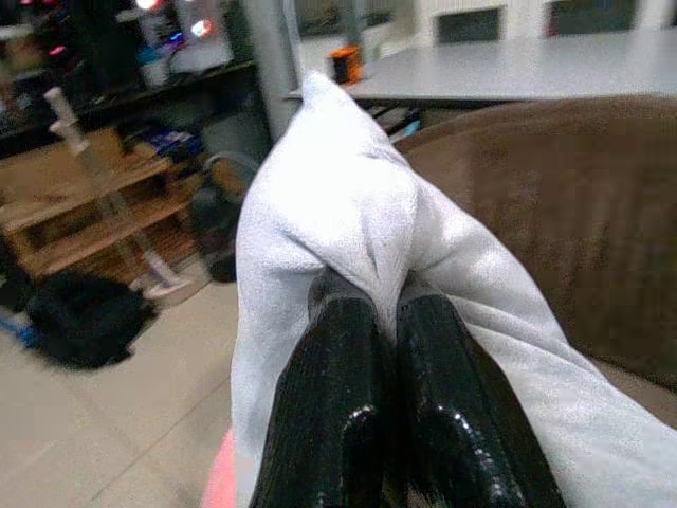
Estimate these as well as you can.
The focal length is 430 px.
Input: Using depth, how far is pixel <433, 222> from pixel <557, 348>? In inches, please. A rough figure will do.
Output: about 2 inches
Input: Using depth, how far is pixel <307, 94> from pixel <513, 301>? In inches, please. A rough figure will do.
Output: about 4 inches
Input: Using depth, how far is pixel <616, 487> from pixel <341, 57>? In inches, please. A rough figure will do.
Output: about 42 inches
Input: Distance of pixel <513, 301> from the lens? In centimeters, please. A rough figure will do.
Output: about 12 centimeters
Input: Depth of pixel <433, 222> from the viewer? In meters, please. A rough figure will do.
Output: about 0.11 meters
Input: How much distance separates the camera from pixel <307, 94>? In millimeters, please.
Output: about 159 millimeters
